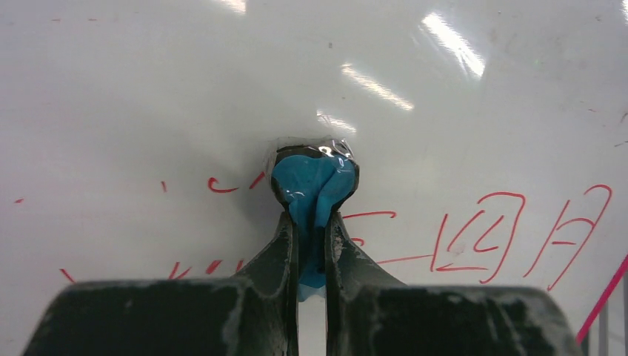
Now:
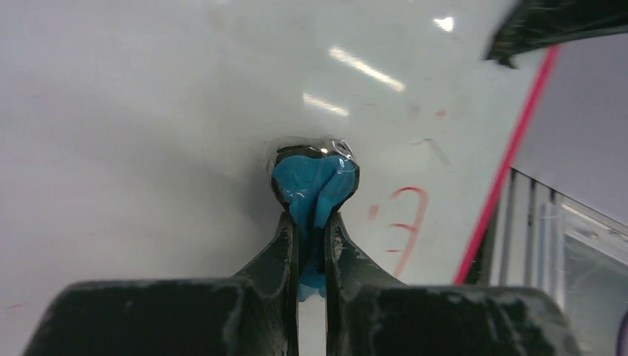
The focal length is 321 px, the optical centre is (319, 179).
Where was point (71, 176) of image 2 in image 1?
hidden
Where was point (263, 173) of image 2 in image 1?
moved
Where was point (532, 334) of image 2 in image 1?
on the gripper
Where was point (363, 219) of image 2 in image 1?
[534, 240]
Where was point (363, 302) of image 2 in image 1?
on the gripper
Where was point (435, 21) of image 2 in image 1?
out of view
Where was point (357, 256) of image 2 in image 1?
on the gripper
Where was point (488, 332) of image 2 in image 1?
on the gripper
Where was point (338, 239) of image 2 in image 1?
on the gripper
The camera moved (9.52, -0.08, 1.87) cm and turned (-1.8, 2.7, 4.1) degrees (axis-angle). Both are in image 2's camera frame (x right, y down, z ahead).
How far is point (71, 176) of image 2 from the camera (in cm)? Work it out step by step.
Same point in image 1: hidden, so can't triangulate
Depth ≈ 12.6 cm
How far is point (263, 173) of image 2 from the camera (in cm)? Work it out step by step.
Same point in image 1: it moved, so can't triangulate
Depth ≈ 14.4 cm
